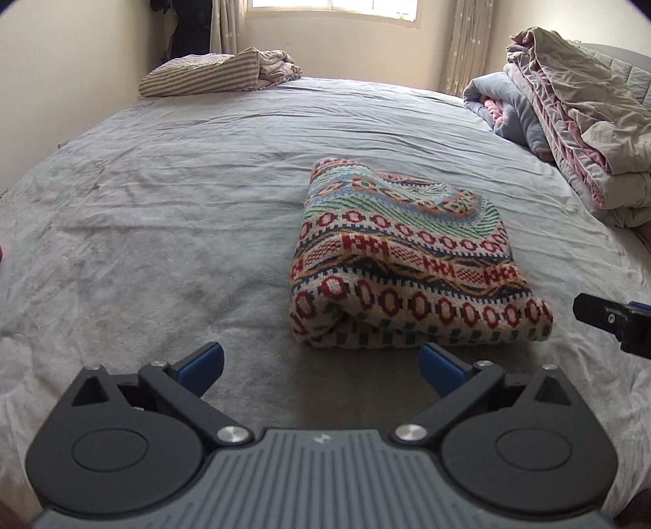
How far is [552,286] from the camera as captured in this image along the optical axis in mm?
296

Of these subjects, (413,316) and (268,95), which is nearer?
(413,316)

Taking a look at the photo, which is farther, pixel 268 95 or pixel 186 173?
pixel 268 95

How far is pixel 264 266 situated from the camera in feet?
0.96

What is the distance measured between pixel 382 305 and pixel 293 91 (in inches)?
40.65

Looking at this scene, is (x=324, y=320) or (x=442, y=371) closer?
(x=442, y=371)

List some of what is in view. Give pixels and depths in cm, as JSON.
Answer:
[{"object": "grey bed sheet", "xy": [183, 212], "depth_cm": 36.3}, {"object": "patterned knit sweater", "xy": [403, 261], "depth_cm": 21.8}]

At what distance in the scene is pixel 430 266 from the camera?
228 millimetres

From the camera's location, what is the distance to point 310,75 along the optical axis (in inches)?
80.08

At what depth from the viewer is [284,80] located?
111.2cm

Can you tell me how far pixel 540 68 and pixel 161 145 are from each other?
1.12m

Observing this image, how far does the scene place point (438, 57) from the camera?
183.8cm

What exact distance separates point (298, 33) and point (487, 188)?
2203 millimetres

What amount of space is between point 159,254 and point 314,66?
2.33 meters

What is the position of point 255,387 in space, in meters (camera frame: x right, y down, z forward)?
(-0.048, 0.083, 0.206)

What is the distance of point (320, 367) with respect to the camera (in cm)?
22.2

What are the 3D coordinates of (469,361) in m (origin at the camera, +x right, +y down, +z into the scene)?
(0.123, 0.074, 0.223)

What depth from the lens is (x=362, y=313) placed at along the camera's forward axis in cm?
20.0
